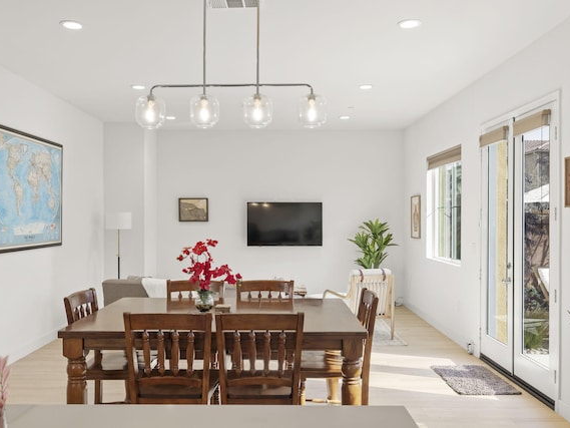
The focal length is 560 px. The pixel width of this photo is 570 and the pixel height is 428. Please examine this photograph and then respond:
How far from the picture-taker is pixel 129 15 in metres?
3.82

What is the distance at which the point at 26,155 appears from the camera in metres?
5.62

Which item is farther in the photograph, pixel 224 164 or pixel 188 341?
pixel 224 164

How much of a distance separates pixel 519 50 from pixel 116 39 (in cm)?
329

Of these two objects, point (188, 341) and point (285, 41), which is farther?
point (285, 41)

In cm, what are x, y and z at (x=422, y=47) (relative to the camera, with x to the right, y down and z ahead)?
(112, -136, 457)

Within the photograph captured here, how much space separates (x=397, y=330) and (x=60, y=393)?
408cm

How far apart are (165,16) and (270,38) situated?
0.86m

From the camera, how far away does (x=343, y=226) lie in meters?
8.99

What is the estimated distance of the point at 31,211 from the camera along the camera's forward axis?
18.8ft

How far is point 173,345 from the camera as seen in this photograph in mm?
2653

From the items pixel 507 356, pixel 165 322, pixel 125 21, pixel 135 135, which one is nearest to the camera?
pixel 165 322

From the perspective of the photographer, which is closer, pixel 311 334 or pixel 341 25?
pixel 311 334

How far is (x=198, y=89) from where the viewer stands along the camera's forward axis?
6.10 metres

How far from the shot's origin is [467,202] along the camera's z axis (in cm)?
605

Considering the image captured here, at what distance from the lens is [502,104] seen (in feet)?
16.7

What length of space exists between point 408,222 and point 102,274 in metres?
4.69

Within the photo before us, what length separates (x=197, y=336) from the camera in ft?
9.18

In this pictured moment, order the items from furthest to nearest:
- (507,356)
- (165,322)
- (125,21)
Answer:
(507,356) → (125,21) → (165,322)

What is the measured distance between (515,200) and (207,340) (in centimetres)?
326

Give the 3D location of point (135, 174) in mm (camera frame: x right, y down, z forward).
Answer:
(-2184, -572, 8112)

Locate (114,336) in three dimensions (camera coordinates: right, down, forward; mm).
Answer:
(-867, 622, 2821)

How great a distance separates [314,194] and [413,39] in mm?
4769
